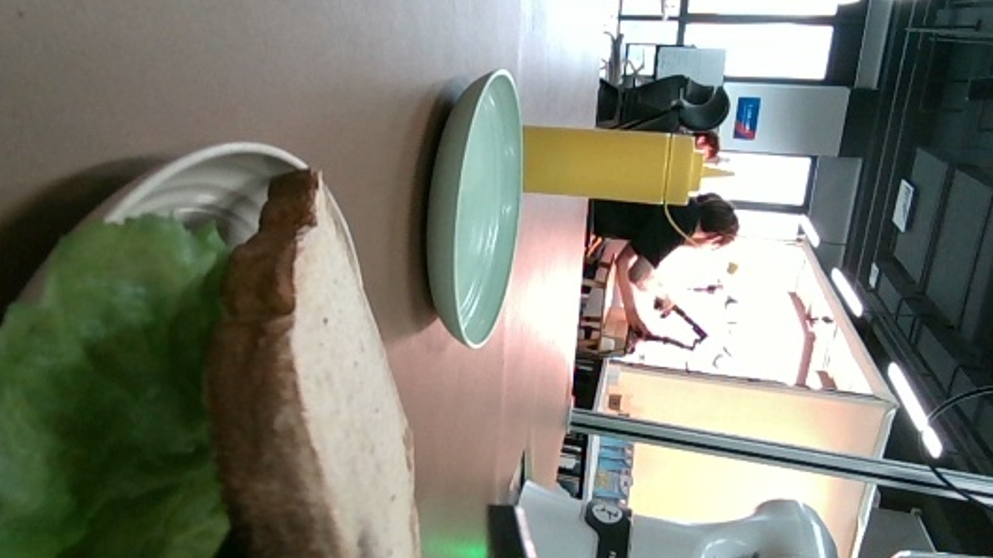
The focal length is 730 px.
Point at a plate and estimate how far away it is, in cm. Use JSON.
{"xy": [474, 197], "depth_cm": 56.7}
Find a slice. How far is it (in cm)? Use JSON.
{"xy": [313, 439], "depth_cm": 11.7}
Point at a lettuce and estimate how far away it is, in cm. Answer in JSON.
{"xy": [83, 416], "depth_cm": 13.9}
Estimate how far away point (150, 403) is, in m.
0.142
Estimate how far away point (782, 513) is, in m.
0.899
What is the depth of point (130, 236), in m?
0.144
